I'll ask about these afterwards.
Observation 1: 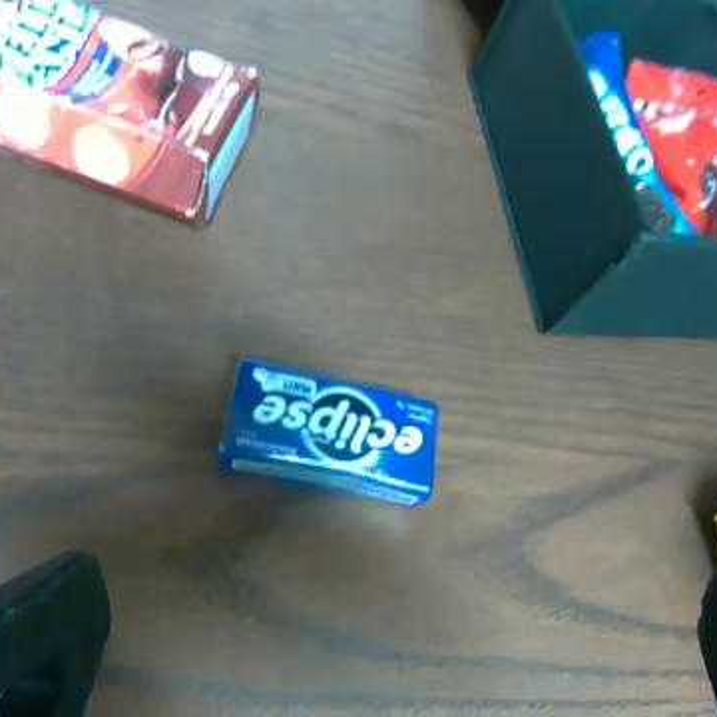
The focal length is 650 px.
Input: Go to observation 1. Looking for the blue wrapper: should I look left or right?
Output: right
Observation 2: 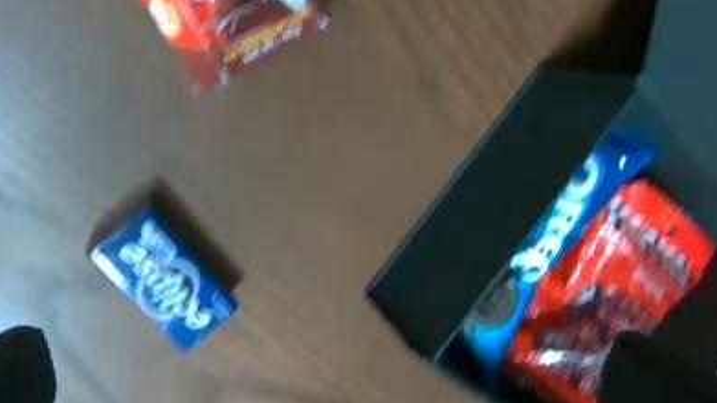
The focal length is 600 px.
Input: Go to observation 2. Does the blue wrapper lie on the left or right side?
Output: left
